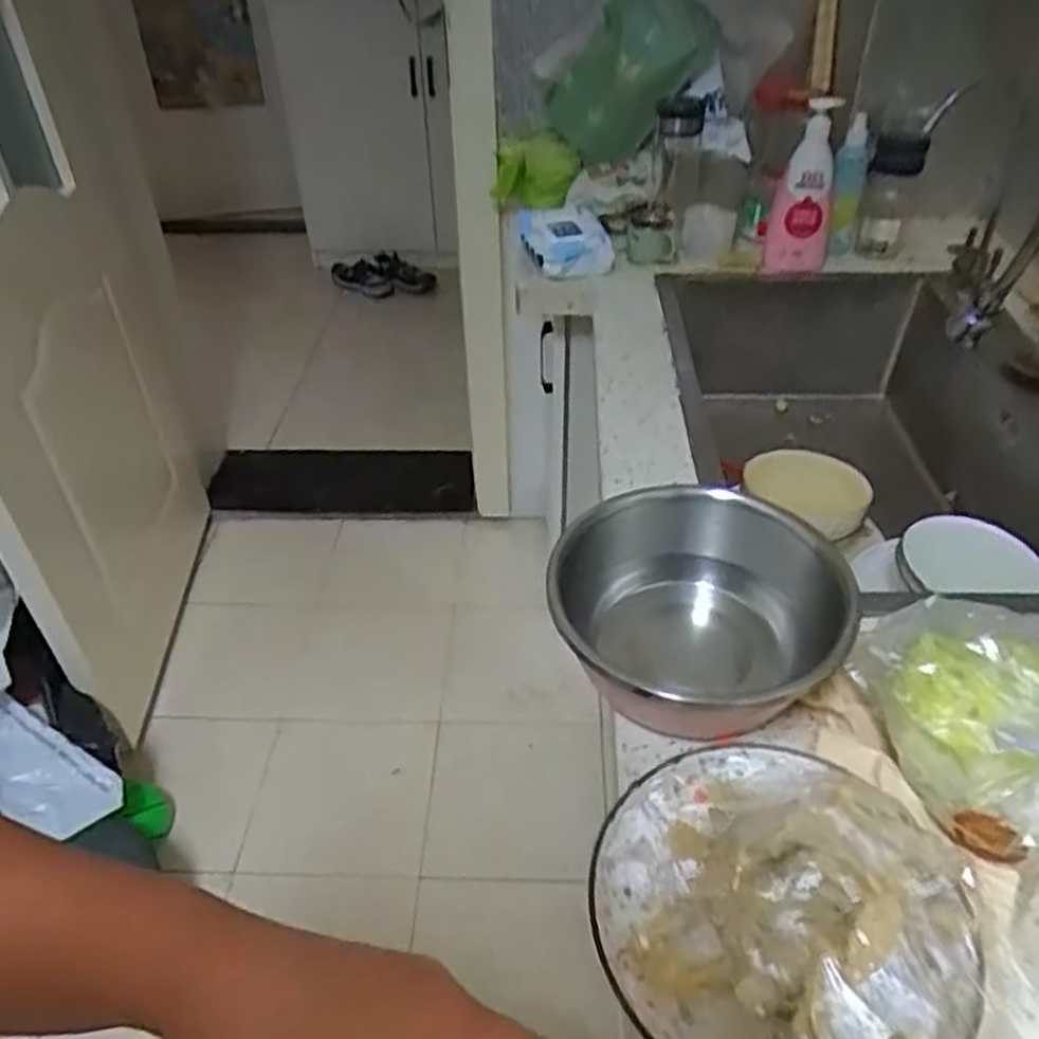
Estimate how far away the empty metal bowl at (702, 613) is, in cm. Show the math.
Opposite edges: (548, 611), (859, 611)
Real size: about 23.2 cm
Size in the image = 859 - 548 = 311 px
Focal length: about 830 px
Distance = focal length * real size / size in the image = 830 * 23.2 / 311 = 61.9 cm
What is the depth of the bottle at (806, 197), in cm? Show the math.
Opposite edges: (814, 97), (792, 272)
Real size: about 24.6 cm
Size in the image = sqrt((814 - 792)^2 + (272 - 97)^2) = 176 px
Distance = focal length * real size / size in the image = 830 * 24.6 / 176 = 116.0 cm
